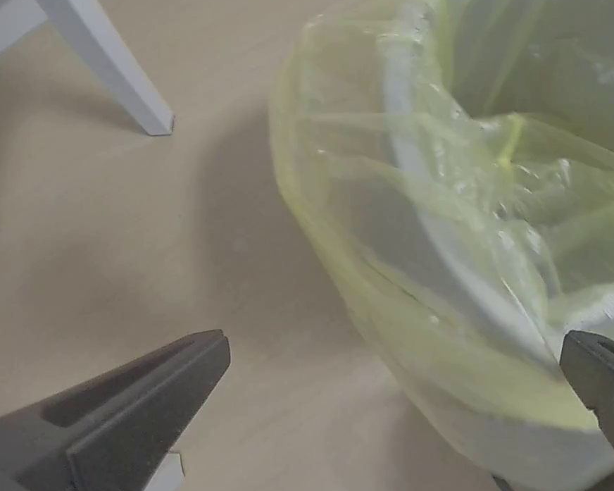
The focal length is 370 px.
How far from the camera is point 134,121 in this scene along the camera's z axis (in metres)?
0.378

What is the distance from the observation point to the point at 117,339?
344mm

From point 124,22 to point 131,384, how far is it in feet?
1.608

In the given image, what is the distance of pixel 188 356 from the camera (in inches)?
3.58

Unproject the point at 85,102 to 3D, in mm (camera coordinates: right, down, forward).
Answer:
(-266, -150, 385)

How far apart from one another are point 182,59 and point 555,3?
15.21 inches

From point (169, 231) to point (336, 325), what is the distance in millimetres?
181

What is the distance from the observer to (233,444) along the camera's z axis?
32.8 cm

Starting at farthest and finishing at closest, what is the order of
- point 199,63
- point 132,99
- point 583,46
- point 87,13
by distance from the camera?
point 199,63 > point 132,99 > point 87,13 > point 583,46

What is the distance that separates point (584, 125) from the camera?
200mm

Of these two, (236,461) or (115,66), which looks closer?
(115,66)

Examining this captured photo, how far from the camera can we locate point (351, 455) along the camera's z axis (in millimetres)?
322

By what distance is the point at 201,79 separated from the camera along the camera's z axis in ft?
1.255

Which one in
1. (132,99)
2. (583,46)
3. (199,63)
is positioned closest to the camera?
(583,46)

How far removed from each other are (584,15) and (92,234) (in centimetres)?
45.9

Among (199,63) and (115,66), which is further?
(199,63)

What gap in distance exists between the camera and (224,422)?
33.1 centimetres

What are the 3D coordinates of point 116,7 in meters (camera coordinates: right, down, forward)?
(-0.272, -0.295, 0.406)

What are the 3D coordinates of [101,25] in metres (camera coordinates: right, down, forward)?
(-0.156, -0.145, 0.220)

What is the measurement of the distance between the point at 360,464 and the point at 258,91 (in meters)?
0.383

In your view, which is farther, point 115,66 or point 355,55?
point 115,66

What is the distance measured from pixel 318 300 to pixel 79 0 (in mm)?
300

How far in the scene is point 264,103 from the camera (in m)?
0.375
